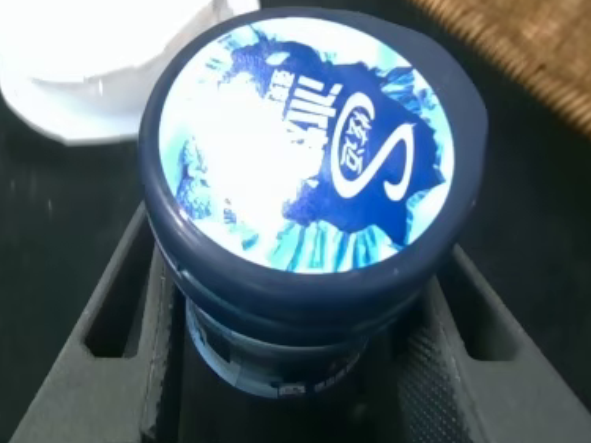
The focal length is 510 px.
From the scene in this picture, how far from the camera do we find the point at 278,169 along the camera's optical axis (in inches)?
2.51

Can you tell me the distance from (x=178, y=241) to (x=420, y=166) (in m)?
0.031

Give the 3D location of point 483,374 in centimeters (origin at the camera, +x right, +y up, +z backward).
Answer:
(2.6, -2.1, -7.4)

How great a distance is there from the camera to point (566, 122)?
16.3cm

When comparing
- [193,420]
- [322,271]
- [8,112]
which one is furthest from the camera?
[8,112]

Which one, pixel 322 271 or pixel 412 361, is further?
pixel 412 361

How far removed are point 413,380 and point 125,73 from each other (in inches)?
4.53

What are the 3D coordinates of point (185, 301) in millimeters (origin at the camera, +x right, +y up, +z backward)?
(-20, -15, -93)

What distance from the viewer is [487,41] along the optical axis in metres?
0.173

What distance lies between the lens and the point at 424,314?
0.280ft

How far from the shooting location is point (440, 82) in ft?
0.231

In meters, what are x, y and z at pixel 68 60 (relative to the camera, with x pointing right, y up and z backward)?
(-0.067, 0.047, -0.144)

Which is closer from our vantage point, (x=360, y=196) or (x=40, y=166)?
(x=360, y=196)

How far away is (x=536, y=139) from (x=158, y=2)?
0.120 meters

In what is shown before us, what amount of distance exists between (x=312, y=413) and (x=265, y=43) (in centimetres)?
9.2

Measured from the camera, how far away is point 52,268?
0.150m

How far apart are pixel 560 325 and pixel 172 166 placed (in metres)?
0.114

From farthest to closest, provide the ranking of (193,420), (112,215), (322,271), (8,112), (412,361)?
(8,112) > (112,215) > (193,420) > (412,361) > (322,271)

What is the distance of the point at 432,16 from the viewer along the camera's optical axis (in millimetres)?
186

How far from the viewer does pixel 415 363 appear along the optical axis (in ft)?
0.287

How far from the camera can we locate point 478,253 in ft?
0.478

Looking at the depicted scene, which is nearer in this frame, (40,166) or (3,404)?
(3,404)

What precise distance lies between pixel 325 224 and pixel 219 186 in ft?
0.045
